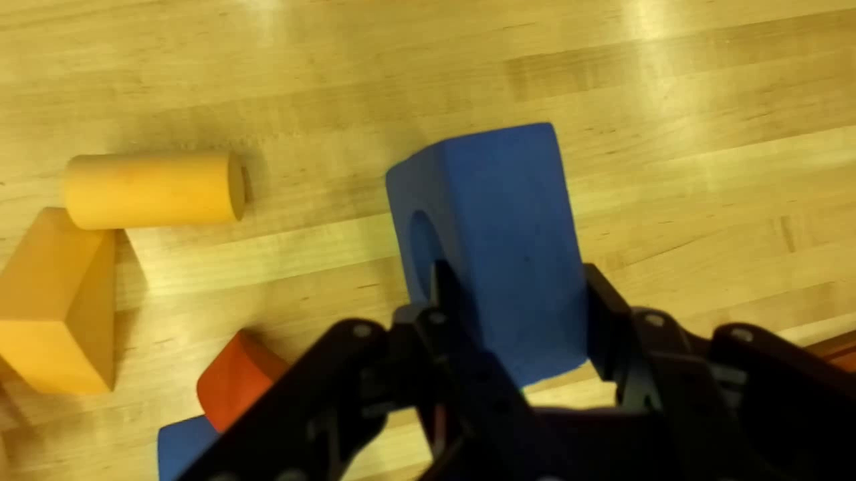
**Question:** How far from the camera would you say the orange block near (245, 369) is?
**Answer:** 0.255 m

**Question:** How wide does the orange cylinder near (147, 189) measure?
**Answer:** 0.035 m

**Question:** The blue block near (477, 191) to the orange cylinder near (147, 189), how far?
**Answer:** 0.177 m

